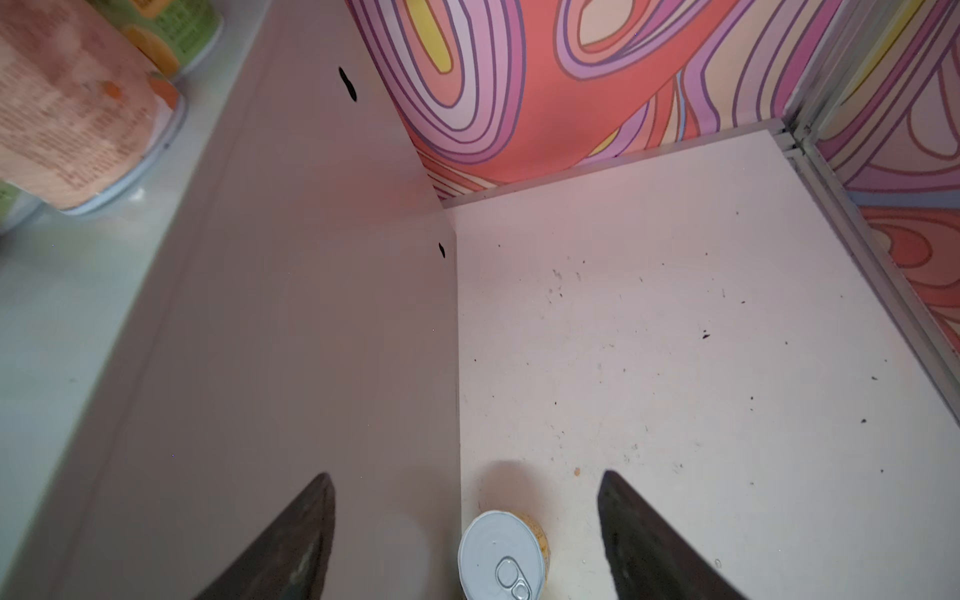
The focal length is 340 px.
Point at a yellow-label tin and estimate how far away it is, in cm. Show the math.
Pixel: (501, 555)
Opposite edges: (458, 555), (543, 555)
Apparent size = 543 - 458 = 85 px
Actual size ≈ 7.5 cm
Depth = focal length * actual size / apparent size = 340 * 7.5 / 85 = 30.0 cm
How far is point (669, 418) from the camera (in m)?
0.347
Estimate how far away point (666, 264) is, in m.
0.417
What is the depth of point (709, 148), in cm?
46.8
